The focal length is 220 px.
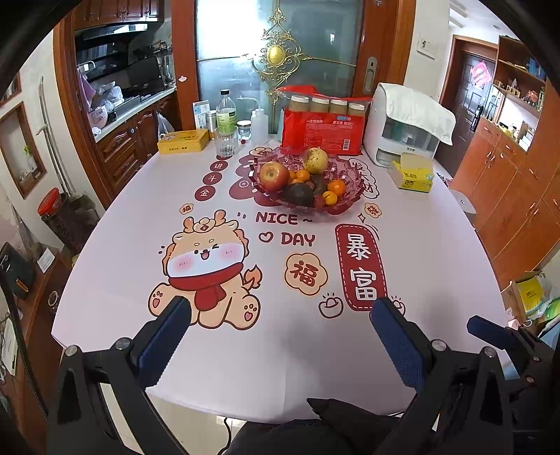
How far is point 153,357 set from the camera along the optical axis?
0.067 meters

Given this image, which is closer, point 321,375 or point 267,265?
point 321,375

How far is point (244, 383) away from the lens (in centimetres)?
26.4

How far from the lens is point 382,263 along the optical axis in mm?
416

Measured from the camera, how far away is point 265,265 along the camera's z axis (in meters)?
0.403

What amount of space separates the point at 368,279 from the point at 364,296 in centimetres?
3.9

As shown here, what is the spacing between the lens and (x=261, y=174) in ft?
1.528

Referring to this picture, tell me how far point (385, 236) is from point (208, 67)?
0.844m

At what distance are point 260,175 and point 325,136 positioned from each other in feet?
1.039

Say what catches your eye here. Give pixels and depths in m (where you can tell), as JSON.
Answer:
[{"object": "red glass bowl", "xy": [354, 175]}, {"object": "red apple", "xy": [274, 176], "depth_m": 0.457}, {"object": "drinking glass", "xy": [226, 142]}, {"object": "desk", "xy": [438, 245], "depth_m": 0.455}, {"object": "yellow-green pear", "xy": [315, 160], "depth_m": 0.518}, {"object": "clear bottle", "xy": [226, 112]}]

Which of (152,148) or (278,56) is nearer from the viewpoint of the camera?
(278,56)

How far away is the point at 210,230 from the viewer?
17.76 inches

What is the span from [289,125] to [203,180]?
310 mm

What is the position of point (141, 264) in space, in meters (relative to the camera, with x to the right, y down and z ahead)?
(-0.286, 0.056, 0.384)

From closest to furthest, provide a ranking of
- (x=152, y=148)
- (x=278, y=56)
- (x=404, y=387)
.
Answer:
(x=404, y=387) < (x=278, y=56) < (x=152, y=148)

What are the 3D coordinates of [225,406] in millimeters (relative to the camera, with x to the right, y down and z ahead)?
(-78, 247, 236)

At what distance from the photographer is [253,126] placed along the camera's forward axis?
2.217 feet

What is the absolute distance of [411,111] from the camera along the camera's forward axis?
0.485m
